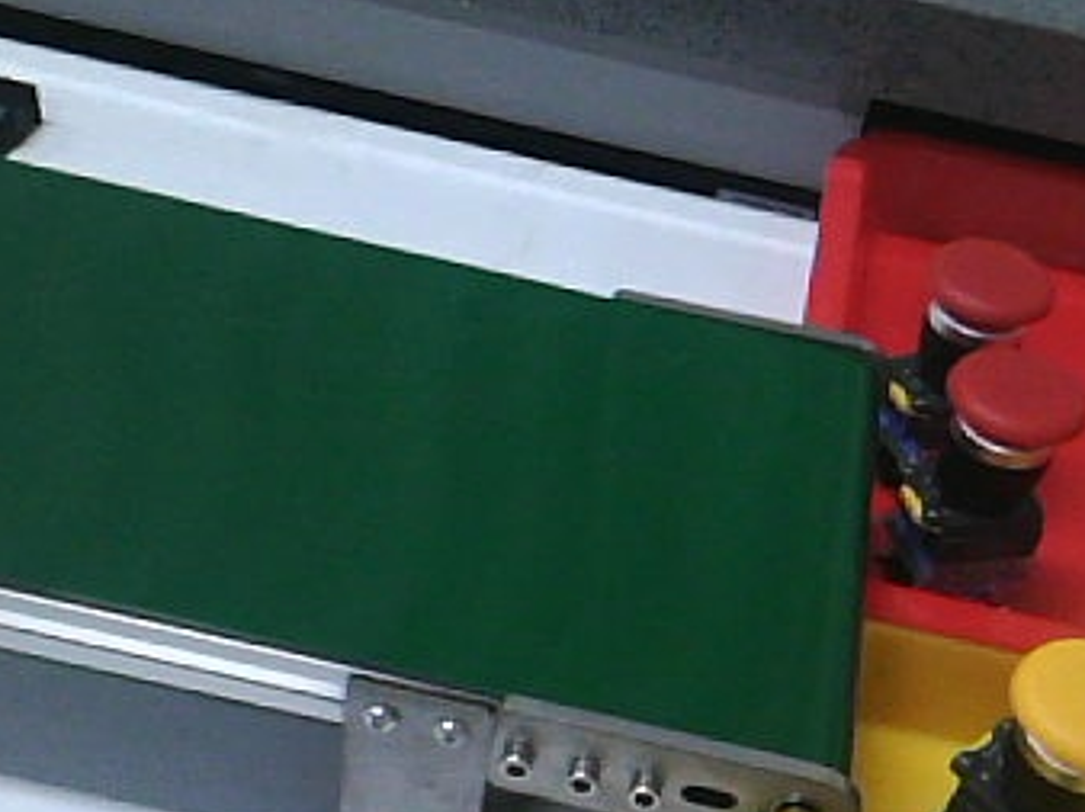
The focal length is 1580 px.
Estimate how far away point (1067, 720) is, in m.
0.345
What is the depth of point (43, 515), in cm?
35.7
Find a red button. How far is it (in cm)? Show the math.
Location: (993, 284)
Edges: (932, 285), (1051, 285)
Apparent span = 1051 − 932 = 119 px
Real span ≈ 3.4 cm
Depth = focal length × real span / apparent span = 1580 × 3.4 / 119 = 45.1 cm
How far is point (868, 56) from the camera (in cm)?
55.0
